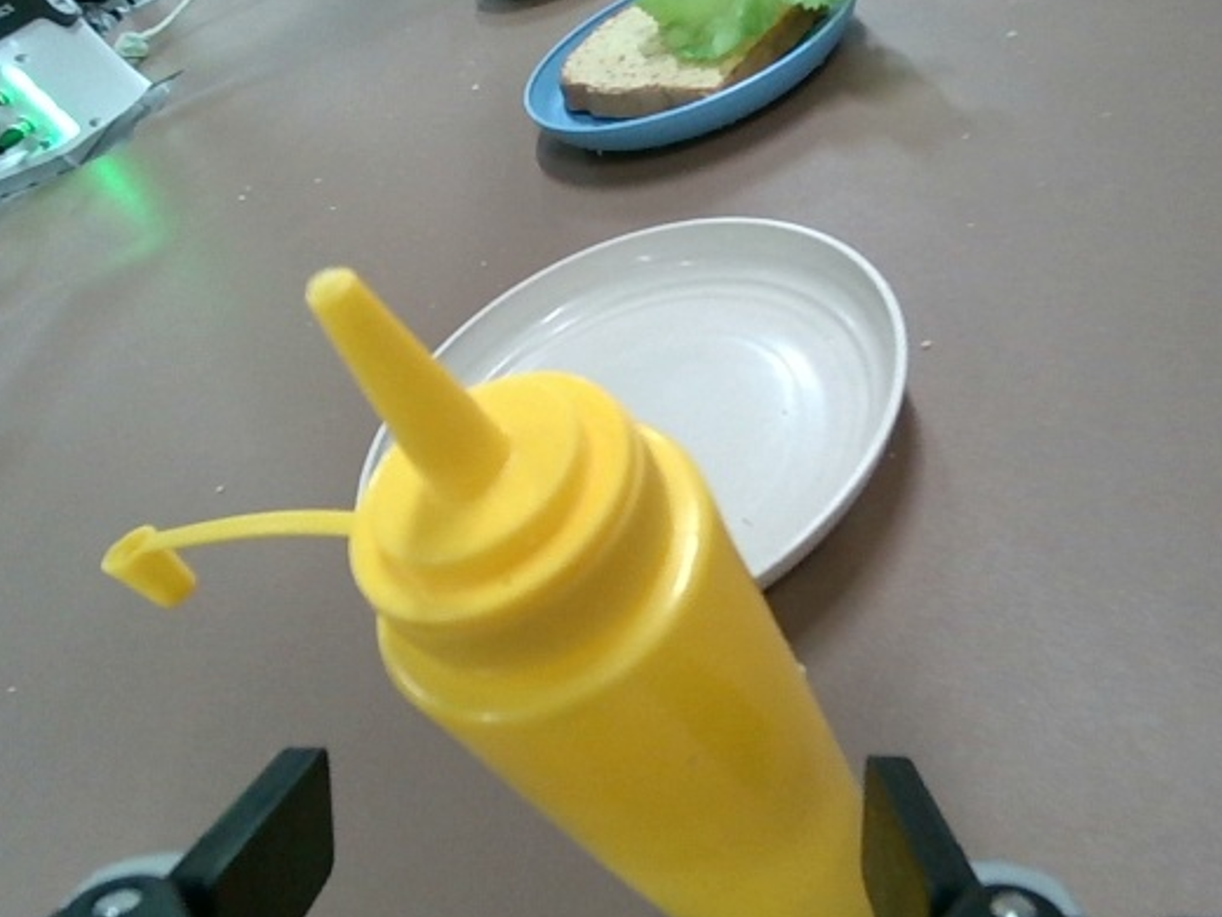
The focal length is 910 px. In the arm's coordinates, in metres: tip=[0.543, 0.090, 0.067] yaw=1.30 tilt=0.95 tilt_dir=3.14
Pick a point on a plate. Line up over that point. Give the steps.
Plate: pixel (746, 335)
Going straight down, the gripper lands at: (606, 774)
Gap right in the picture: about 0.023 m
Gap up in the picture: about 0.195 m
Picture right, in the arm's axes = (cos(yaw), sin(yaw)) = (cos(1.30), sin(1.30)) = (0.267, 0.964)
Picture up, in the arm's axes = (-sin(yaw), cos(yaw)) = (-0.964, 0.267)
Move = gap right * picture right + gap up * picture up = 0.023 * (0.267, 0.964) + 0.195 * (-0.964, 0.267) = (-0.182, 0.074) m
Goal = tip + move = (0.543, 0.090) + (-0.182, 0.074) = (0.361, 0.164) m
Distance to move = sqrt((-0.182)^2 + 0.074^2) = 0.196 m
Lined up before the move (within 0.02 m)? 0.196 >= 0.02, so no
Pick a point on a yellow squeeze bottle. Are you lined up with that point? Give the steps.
Yellow squeeze bottle: pixel (558, 586)
Going straight down, the gripper lands at: (606, 774)
Gap right in the picture: about 0.029 m, ignoring height (the point only appears left of the landing spot because of the viewpoint)
Gap up in the picture: about -0.017 m, ignoring height (the point only appears above the landing spot because of the viewpoint)
Picture right, in the arm's axes = (cos(yaw), sin(yaw)) = (cos(1.30), sin(1.30)) = (0.267, 0.964)
Picture up, in the arm's axes = (-sin(yaw), cos(yaw)) = (-0.964, 0.267)
Move = gap right * picture right + gap up * picture up = 0.029 * (0.267, 0.964) + (-0.017) * (-0.964, 0.267) = (0.024, 0.023) m
Goal = tip + move = (0.543, 0.090) + (0.024, 0.023) = (0.567, 0.113) m
Distance to move = sqrt(0.024^2 + 0.023^2) = 0.033 m
Lined up (within 0.02 m)? 0.033 >= 0.02, so no
